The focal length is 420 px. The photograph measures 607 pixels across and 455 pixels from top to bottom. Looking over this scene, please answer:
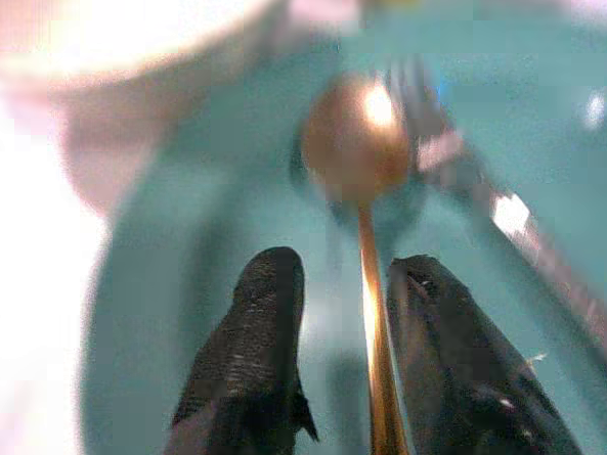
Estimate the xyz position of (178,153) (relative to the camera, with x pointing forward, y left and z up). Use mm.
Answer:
(141, 42, 24)

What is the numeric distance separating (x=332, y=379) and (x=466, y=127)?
4.15 inches

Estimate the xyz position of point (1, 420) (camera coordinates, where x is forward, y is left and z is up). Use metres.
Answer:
(0.132, 0.095, -0.061)

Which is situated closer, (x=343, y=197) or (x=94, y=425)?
(x=94, y=425)

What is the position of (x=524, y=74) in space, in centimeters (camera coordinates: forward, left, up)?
(15.7, -8.4, 5.8)

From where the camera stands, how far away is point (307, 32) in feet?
0.724

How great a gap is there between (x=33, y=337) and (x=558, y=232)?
18.2 centimetres

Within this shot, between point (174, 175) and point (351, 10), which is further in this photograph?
point (351, 10)

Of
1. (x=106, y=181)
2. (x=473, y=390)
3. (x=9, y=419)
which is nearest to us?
(x=473, y=390)

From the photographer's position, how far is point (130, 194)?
130mm

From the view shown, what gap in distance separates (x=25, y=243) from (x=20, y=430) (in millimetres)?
75

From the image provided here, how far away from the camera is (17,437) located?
5.02 inches

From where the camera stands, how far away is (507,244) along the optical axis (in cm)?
13.6

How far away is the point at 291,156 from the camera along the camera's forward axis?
6.07 inches

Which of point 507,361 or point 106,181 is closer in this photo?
point 507,361

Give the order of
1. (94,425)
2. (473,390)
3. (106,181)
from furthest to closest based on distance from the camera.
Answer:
(106,181), (94,425), (473,390)

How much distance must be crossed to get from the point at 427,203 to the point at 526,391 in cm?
9.5

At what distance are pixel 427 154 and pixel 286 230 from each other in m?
0.059

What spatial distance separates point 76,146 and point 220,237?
108 millimetres

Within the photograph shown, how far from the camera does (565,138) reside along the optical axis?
15.0 cm

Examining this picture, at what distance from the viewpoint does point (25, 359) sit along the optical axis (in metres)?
0.142

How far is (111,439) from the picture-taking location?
0.337 feet

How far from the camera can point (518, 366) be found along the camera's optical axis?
63 millimetres
